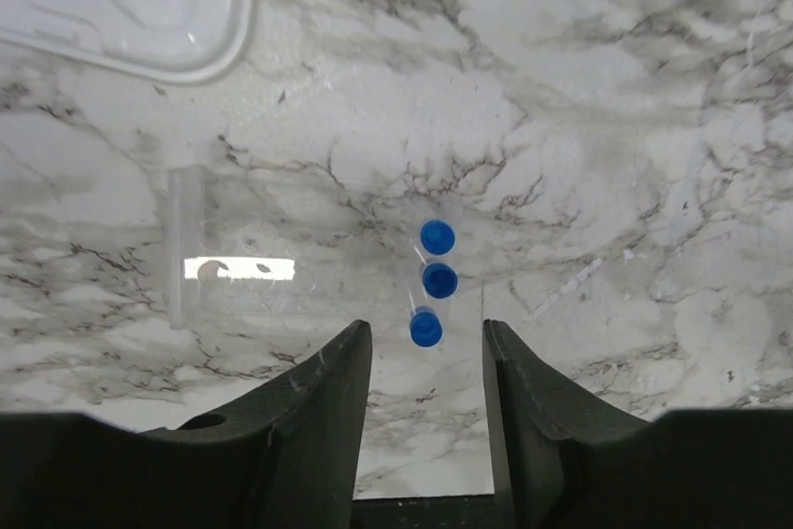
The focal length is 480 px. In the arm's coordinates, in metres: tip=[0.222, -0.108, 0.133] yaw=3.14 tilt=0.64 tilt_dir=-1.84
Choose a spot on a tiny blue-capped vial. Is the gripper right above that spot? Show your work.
Tiny blue-capped vial: at (440, 278)
Where the gripper would land: (394, 248)
Offset right in the image: about 0.011 m
Offset up in the image: about 0.006 m (as if seen from straight overhead; perspective puts the point's pixel below the landing spot)
Image right, in the arm's axes = (cos(yaw), sin(yaw)) = (cos(3.14), sin(3.14)) = (-1.000, 0.002)
Image up, in the arm's axes = (-sin(yaw), cos(yaw)) = (-0.002, -1.000)
Move = offset right * image right + offset up * image up = 0.011 * (-1.000, 0.002) + 0.006 * (-0.002, -1.000) = (-0.011, -0.006) m
Goal = tip + move = (0.222, -0.108) + (-0.011, -0.006) = (0.211, -0.114) m
Distance to move = sqrt((-0.011)^2 + (-0.006)^2) = 0.013 m
Lined up (within 0.02 m)? 0.013 < 0.02, so yes
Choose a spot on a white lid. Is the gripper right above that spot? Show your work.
White lid: at (171, 41)
Where the gripper would land: (394, 248)
Offset right in the image: about -0.096 m
Offset up in the image: about 0.101 m
Image right, in the arm's axes = (cos(yaw), sin(yaw)) = (cos(3.14), sin(3.14)) = (-1.000, 0.002)
Image up, in the arm's axes = (-sin(yaw), cos(yaw)) = (-0.002, -1.000)
Move = offset right * image right + offset up * image up = -0.096 * (-1.000, 0.002) + 0.101 * (-0.002, -1.000) = (0.096, -0.101) m
Goal = tip + move = (0.222, -0.108) + (0.096, -0.101) = (0.318, -0.209) m
Distance to move = sqrt(0.096^2 + (-0.101)^2) = 0.139 m
Lined up (within 0.02 m)? 0.139 >= 0.02, so no
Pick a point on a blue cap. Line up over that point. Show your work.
Blue cap: at (436, 234)
Where the gripper would land: (394, 248)
Offset right in the image: about 0.010 m
Offset up in the image: about 0.024 m
Image right, in the arm's axes = (cos(yaw), sin(yaw)) = (cos(3.14), sin(3.14)) = (-1.000, 0.002)
Image up, in the arm's axes = (-sin(yaw), cos(yaw)) = (-0.002, -1.000)
Move = offset right * image right + offset up * image up = 0.010 * (-1.000, 0.002) + 0.024 * (-0.002, -1.000) = (-0.010, -0.024) m
Goal = tip + move = (0.222, -0.108) + (-0.010, -0.024) = (0.212, -0.132) m
Distance to move = sqrt((-0.010)^2 + (-0.024)^2) = 0.026 m
Already lined up (within 0.02 m)? 0.026 >= 0.02, so no
